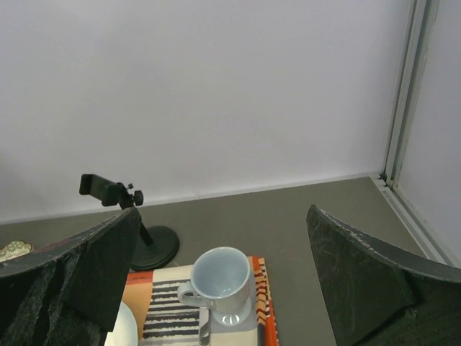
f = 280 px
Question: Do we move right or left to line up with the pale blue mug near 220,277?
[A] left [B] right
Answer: A

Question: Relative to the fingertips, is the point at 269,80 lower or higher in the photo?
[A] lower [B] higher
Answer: B

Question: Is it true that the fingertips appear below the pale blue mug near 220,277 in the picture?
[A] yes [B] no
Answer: B

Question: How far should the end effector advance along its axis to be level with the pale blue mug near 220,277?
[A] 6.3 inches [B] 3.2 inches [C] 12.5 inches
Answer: B

